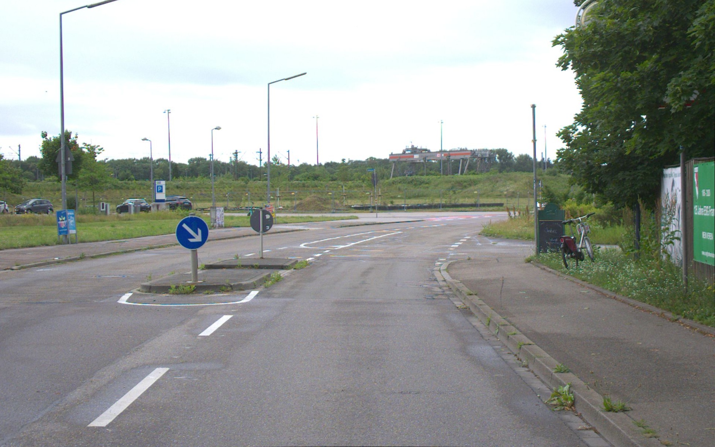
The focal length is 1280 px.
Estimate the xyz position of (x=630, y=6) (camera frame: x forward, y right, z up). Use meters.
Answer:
(14.53, 3.14, 2.40)

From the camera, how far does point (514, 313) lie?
16.8 m

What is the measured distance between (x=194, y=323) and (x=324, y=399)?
6.66 meters

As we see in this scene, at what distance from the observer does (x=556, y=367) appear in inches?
445

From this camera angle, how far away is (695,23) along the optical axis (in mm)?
14877

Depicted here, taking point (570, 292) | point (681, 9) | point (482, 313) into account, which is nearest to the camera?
point (681, 9)

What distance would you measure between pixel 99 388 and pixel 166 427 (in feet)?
6.70

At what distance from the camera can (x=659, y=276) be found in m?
17.8

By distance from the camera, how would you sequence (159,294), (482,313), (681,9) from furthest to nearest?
(159,294), (482,313), (681,9)

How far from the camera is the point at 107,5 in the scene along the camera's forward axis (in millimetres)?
45831

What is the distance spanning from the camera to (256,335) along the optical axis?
49.2ft

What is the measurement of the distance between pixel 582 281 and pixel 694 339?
9307 millimetres

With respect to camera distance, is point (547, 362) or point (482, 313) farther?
point (482, 313)

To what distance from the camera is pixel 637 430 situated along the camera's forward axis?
8.10 m

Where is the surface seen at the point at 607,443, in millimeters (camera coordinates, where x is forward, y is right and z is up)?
(8341, 1650, -1458)

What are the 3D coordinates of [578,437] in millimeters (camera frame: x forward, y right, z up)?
(8738, 1533, -1483)

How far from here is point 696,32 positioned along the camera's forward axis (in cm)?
1484

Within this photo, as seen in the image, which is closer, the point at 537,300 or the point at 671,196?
the point at 537,300

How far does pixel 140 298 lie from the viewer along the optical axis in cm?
2132

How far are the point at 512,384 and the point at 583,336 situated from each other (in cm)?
295

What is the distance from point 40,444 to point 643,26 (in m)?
9.53

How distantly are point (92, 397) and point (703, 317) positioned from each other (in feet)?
24.0

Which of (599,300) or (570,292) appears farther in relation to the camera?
(570,292)
